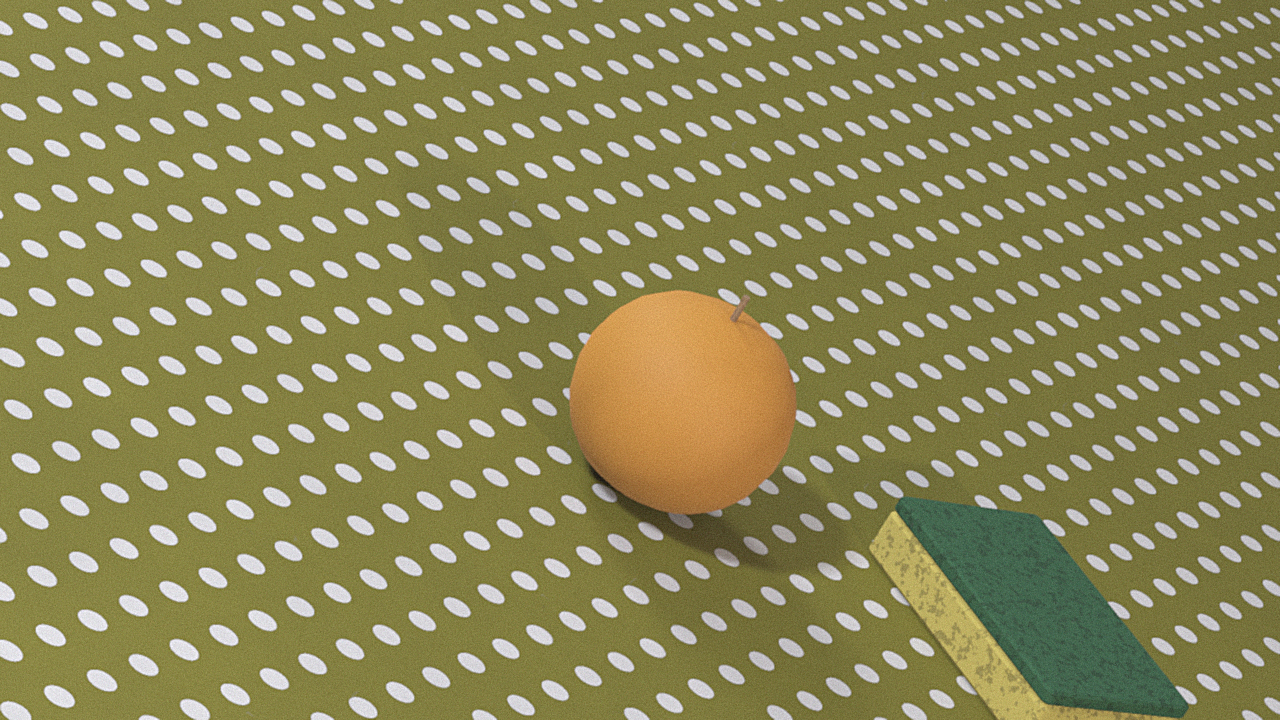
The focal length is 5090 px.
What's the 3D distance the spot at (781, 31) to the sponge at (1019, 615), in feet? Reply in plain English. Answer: Straight line: 1.6 feet.
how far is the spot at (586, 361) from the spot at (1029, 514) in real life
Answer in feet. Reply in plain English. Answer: Roughly 0.7 feet.
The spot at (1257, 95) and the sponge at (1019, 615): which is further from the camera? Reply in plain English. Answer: The more distant is the spot at (1257, 95).
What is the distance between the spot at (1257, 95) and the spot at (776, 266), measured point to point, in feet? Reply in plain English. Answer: 1.7 feet or so.
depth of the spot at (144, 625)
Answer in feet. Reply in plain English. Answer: I'd estimate 5.1 feet.
